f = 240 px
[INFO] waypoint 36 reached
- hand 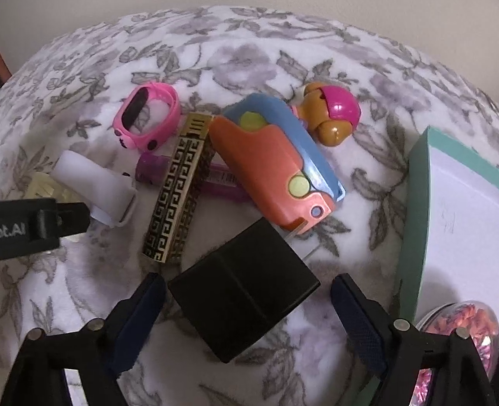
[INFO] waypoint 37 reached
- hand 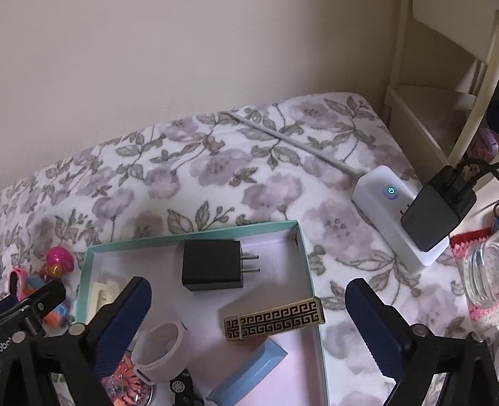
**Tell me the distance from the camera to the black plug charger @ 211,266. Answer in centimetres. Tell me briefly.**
Approximately 19.8 cm.

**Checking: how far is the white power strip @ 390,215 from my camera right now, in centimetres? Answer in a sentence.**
Its depth is about 20.2 cm.

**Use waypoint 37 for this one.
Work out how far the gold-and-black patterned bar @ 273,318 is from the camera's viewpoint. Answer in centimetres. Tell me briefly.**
Depth: 16.2 cm.

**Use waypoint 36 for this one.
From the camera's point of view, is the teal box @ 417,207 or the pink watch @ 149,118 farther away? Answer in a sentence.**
The farther one is the pink watch.

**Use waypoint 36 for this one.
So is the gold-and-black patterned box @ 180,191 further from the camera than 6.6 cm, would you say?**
Yes.

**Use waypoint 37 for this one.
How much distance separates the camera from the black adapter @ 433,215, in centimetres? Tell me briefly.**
14.6 cm or so.

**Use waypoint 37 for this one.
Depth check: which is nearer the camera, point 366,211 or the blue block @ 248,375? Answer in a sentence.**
The closer one is the blue block @ 248,375.

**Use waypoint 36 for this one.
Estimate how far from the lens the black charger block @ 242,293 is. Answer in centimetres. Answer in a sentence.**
That's 8.8 cm.

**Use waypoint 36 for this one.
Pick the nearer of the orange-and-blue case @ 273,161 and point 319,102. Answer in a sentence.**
The orange-and-blue case @ 273,161 is closer to the camera.

